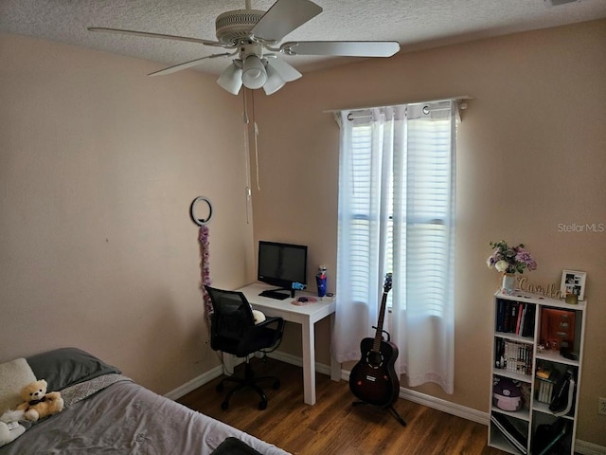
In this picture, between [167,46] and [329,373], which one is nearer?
[167,46]

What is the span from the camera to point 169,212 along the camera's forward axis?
10.5 feet

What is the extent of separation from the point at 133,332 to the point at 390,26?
2649 millimetres

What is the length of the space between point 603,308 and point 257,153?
2806mm

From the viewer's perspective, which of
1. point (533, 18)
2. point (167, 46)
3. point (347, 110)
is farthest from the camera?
point (347, 110)

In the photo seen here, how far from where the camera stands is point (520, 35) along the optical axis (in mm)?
2488

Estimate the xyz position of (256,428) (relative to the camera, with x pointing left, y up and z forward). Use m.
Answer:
(0.33, -1.42, 2.90)

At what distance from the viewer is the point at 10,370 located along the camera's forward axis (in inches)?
87.5

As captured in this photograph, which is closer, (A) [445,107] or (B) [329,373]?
(A) [445,107]

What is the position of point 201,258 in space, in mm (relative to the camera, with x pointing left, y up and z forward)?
(856, -259, 3463)

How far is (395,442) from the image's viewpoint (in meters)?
2.73

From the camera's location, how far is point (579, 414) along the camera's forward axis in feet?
8.39

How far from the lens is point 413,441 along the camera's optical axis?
273cm

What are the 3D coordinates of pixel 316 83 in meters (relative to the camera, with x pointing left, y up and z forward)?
(-0.11, 1.17, 3.36)

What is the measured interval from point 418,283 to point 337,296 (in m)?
0.68

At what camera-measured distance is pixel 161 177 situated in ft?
10.2

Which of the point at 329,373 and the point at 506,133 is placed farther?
the point at 329,373

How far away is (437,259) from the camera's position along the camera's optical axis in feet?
9.48

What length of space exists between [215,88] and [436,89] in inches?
71.2

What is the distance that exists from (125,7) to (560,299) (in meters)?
2.84

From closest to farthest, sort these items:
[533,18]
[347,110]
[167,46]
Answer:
[533,18]
[167,46]
[347,110]

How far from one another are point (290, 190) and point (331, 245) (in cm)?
62

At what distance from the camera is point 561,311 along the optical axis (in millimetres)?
2410
